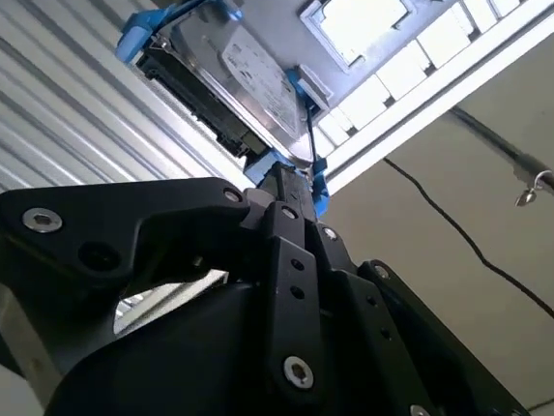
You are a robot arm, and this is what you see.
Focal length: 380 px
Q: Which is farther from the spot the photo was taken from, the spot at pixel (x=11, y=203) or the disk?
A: disk
